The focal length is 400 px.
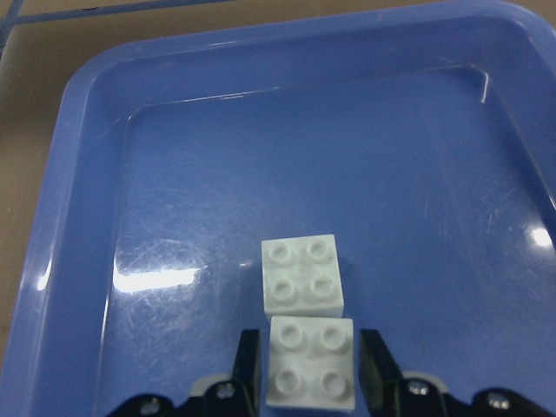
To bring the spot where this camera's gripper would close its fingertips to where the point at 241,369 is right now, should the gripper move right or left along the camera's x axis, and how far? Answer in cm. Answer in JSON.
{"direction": "left", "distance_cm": 2.4}

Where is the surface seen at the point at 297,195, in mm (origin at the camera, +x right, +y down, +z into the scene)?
(9, -7, 210)

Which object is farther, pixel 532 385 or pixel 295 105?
pixel 295 105

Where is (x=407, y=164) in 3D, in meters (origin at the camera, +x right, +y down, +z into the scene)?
(0.068, -0.023, 0.214)

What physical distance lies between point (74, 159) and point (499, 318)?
210 millimetres

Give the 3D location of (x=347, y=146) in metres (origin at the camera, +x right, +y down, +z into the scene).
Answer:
(0.037, -0.034, 0.224)

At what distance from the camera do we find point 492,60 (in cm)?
23.4

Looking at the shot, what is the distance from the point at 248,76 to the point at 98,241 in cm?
12.6

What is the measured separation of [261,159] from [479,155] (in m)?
0.117

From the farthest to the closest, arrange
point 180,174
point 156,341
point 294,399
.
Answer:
point 180,174
point 156,341
point 294,399

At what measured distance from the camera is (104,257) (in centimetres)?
19.9

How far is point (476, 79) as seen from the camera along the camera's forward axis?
0.240 meters

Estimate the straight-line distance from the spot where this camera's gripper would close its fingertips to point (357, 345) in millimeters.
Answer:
24

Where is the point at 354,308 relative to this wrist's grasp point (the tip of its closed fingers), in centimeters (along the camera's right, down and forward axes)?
(2.1, -1.3, 1.9)

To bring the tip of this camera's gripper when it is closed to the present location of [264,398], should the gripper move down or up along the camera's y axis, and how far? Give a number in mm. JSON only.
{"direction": "down", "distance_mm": 19}

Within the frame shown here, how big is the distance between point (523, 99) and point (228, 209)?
0.168 metres

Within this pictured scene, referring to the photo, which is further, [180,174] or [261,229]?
[180,174]

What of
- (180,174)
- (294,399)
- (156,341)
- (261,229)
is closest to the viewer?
(294,399)

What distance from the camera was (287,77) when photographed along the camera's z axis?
244 millimetres

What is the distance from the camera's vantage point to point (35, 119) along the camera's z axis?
25.5 centimetres

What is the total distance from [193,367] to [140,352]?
0.025 meters

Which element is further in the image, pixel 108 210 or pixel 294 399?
pixel 108 210

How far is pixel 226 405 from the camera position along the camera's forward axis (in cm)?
10.6

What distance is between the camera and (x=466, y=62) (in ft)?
0.798

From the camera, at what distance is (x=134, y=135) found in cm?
24.0

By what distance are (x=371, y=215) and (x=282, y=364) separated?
0.286 feet

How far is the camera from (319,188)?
0.212 meters
